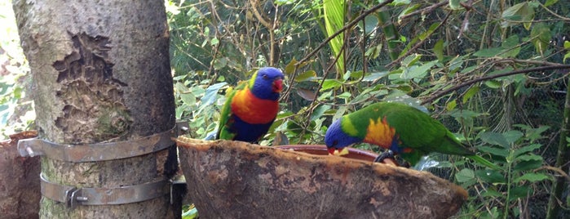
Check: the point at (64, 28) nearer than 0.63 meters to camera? Nope.
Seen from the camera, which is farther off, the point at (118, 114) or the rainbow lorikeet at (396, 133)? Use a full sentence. Comparing the point at (118, 114) with the rainbow lorikeet at (396, 133), the object at greater depth is the rainbow lorikeet at (396, 133).
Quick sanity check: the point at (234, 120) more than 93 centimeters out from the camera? Yep.
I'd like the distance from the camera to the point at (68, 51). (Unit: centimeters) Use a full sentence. The depth of the point at (68, 51) is 94.5 centimeters.
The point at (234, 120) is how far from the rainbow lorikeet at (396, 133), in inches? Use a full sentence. The rainbow lorikeet at (396, 133) and the point at (234, 120) are 9.4 inches apart.
